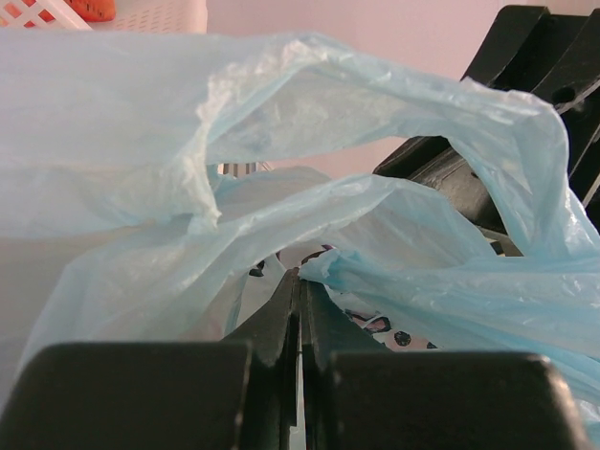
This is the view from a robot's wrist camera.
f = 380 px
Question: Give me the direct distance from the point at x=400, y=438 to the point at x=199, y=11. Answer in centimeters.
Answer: 41.1 centimeters.

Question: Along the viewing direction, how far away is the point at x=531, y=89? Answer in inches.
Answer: 6.4 inches.

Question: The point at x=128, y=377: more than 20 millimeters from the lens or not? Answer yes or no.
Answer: Yes.

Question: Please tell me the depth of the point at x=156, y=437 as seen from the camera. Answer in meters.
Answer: 0.029 meters.

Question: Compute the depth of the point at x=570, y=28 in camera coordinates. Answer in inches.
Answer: 6.4 inches.

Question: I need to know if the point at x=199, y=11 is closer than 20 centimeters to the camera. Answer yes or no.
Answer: No.

